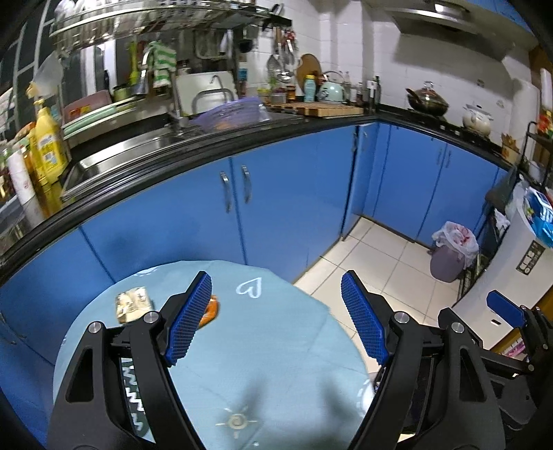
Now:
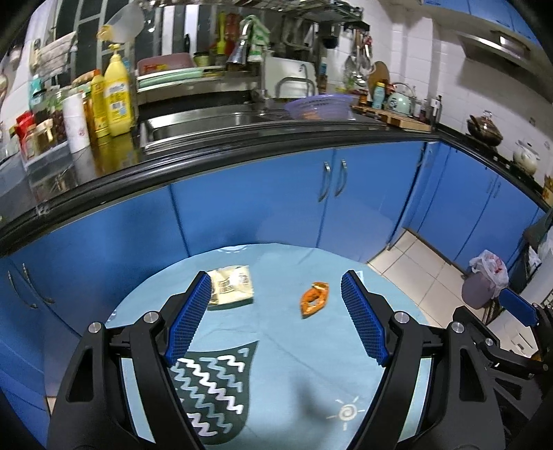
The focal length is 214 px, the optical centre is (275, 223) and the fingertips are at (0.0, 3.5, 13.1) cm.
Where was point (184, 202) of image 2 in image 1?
[96, 237]
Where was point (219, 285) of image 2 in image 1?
[127, 305]
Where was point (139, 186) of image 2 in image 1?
[62, 229]
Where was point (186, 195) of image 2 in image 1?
[96, 231]
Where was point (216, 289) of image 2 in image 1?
[124, 309]
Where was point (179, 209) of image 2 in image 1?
[93, 244]
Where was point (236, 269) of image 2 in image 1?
[136, 291]
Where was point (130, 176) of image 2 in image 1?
[56, 221]
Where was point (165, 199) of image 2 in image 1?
[81, 237]
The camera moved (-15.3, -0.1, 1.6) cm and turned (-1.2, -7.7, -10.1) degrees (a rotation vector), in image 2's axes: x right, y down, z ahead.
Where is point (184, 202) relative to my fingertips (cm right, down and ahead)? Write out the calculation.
Same point in image 1: (96, 237)
Lens distortion: too large to triangulate
Depth ≈ 33.1 cm
Right of the camera ≈ -15.2 cm
Down from the camera ≈ -3.4 cm
From the fingertips = (right, down, depth) - fingertips = (-15.2, -3.4, 33.1) - (0.0, 3.5, 13.1) = (-15.2, -6.9, 20.0) cm
Is that point where the fingertips would close? no
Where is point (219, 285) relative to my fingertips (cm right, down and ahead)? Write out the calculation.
Same point in image 1: (127, 305)
Lens distortion: too large to triangulate
Depth ≈ 30.6 cm
Right of the camera ≈ -8.4 cm
Down from the camera ≈ 9.4 cm
From the fingertips = (right, down, depth) - fingertips = (-8.4, 9.4, 30.6) - (0.0, 3.5, 13.1) = (-8.4, 5.9, 17.5) cm
Is that point where the fingertips would close? no
